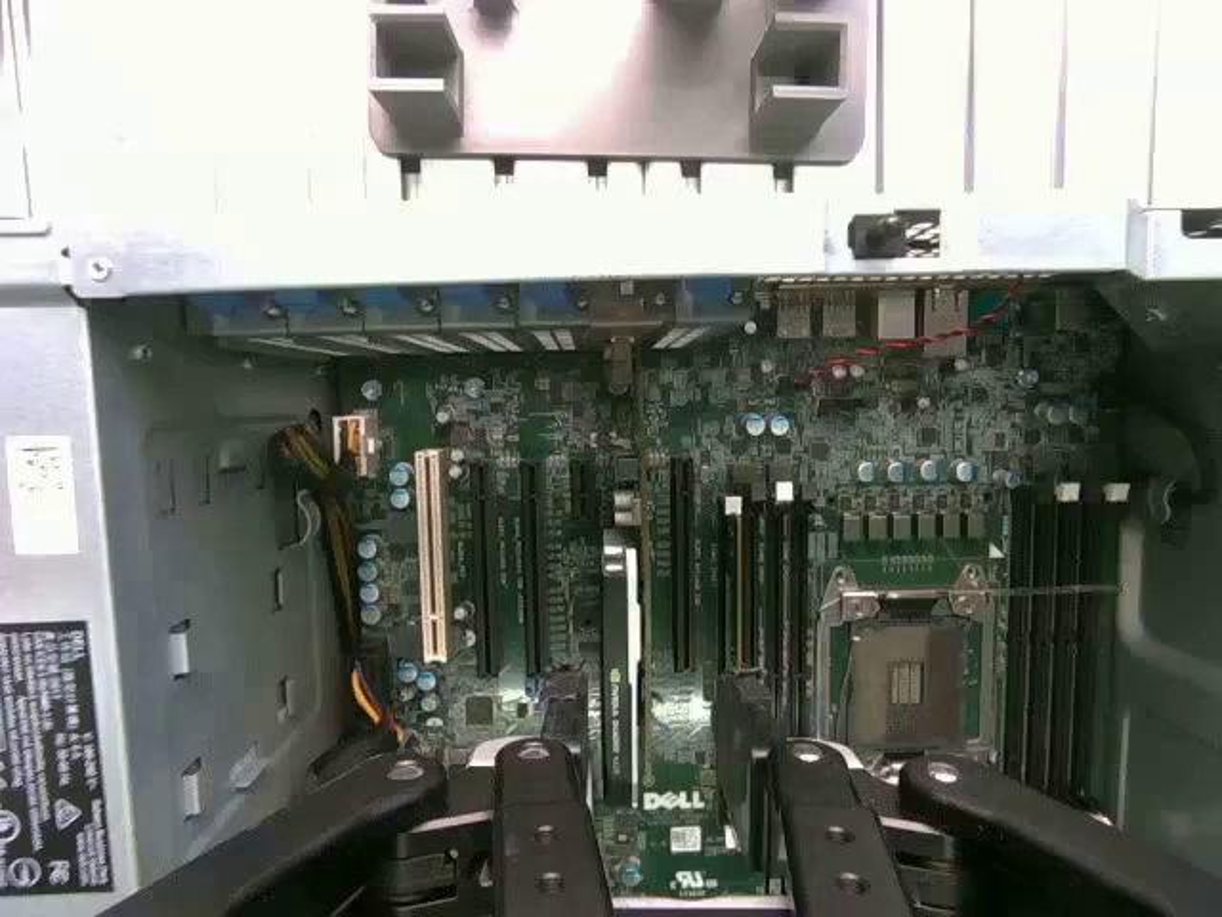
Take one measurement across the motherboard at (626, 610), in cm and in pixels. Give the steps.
True size: about 27.6 cm
Edge pixels: (368, 648), (1027, 553)
Apparent size = sqrt((1027 - 368)^2 + (648 - 553)^2) = 666 px
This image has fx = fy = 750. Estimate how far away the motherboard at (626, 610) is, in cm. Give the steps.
Distance = focal length * true size / apparent size = 750 * 27.6 / 666 = 31.1 cm
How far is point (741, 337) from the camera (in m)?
0.307
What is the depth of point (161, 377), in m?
0.187
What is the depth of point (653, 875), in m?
0.326
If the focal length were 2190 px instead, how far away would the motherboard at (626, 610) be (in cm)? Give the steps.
Distance = focal length * true size / apparent size = 2190 * 27.6 / 666 = 90.8 cm
